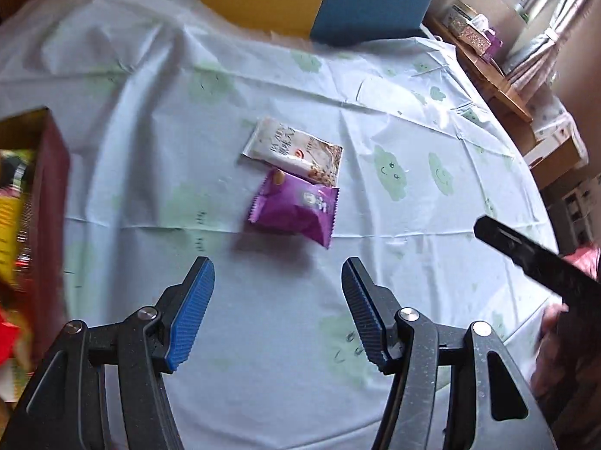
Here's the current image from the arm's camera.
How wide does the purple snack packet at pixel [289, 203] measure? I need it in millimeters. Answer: Around 39 millimeters.
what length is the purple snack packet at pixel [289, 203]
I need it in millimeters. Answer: Around 59 millimeters.
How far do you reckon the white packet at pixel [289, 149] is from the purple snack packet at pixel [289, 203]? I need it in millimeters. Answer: Around 63 millimeters.
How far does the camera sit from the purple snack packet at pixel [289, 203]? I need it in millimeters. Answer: Around 183 millimeters.
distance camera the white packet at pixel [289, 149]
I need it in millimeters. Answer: Around 227 millimeters.
